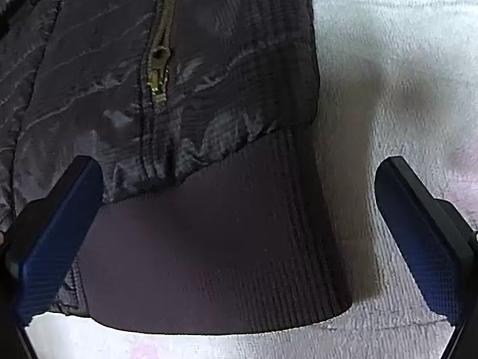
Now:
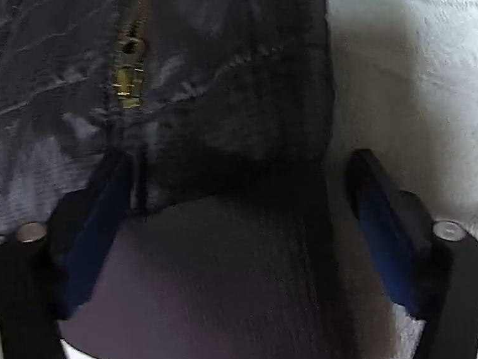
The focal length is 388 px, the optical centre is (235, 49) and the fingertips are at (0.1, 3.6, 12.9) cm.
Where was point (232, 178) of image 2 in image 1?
[239, 142]
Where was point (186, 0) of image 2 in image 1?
[203, 15]
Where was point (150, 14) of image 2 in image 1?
[174, 28]
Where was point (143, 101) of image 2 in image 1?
[169, 95]
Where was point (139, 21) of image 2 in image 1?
[165, 34]
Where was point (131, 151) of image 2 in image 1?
[159, 134]
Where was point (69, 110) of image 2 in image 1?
[108, 108]
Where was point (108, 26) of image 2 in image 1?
[139, 41]
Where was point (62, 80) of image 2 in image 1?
[100, 85]
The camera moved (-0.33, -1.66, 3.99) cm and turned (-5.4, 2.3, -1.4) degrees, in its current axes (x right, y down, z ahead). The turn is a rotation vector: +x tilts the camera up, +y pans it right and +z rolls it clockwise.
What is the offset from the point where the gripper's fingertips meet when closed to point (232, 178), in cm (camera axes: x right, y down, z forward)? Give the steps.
Same point in image 1: (239, 142)
Lens distortion: small
Corrected for the turn = (239, 142) rotated by (5.4, -2.3, 1.4) degrees = (222, 104)
Disparity in y = 104 - 178 = -74 px
Pixels from centre = 104 - 49 = 55 px
Depth = (focal length * move down - pixels from centre * move ahead) / disparity = (388 * (-1.66) - 55 * 3.99) / (-74) = (-644.08 - 219.45) / (-74) = -863.53 / (-74) = 11.7 cm
Right of the camera = (x - centre x) * depth / focal length = (232 - 235) * 11.7 / 388 = -0.1 cm
Down from the camera = (y - centre y) * depth / focal length = (178 - 49) * 11.7 / 388 = 3.9 cm
From the fingertips = (right, down, depth) - fingertips = (-0.1, 3.9, 11.7) - (0.1, 3.6, 12.9) = (-0.2, 0.3, -1.2) cm
Between the fingers? yes
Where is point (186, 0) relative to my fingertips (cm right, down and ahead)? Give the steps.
Same point in image 1: (203, 15)
Lens distortion: small
Corrected for the turn = (203, 15) rotated by (5.4, -2.3, 1.4) degrees = (188, -23)
Disparity in y = -23 - 0 = -23 px
Pixels from centre = -23 - 49 = -72 px
Depth = (focal length * move down - pixels from centre * move ahead) / disparity = (388 * (-1.66) - (-72) * 3.99) / (-23) = (-644.08 - (-287.28)) / (-23) = -356.8 / (-23) = 15.5 cm
Right of the camera = (x - centre x) * depth / focal length = (186 - 235) * 15.5 / 388 = -2.0 cm
Down from the camera = (y - centre y) * depth / focal length = (0 - 49) * 15.5 / 388 = -2.0 cm
From the fingertips = (right, down, depth) - fingertips = (-2.0, -2.0, 15.5) - (0.1, 3.6, 12.9) = (-2.1, -5.6, 2.6) cm
Between the fingers? no
